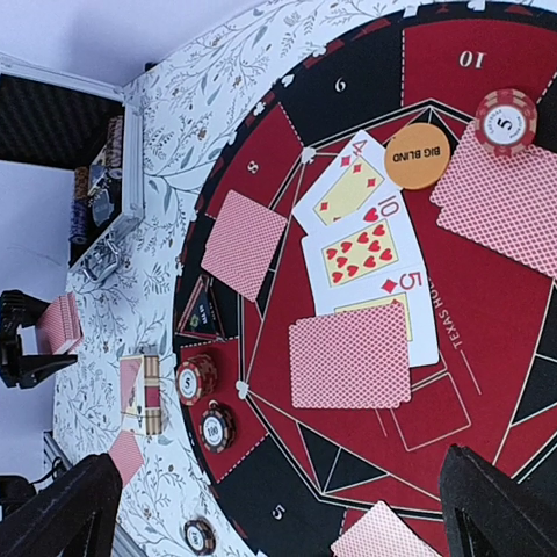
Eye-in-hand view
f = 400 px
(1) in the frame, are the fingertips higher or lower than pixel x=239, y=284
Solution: Lower
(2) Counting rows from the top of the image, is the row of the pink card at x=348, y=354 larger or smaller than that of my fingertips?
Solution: Smaller
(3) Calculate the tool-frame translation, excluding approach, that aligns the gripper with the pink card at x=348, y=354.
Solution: Right: 5.1 centimetres, then down: 7.3 centimetres
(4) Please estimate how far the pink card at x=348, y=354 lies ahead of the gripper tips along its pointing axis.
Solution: Roughly 15.3 centimetres
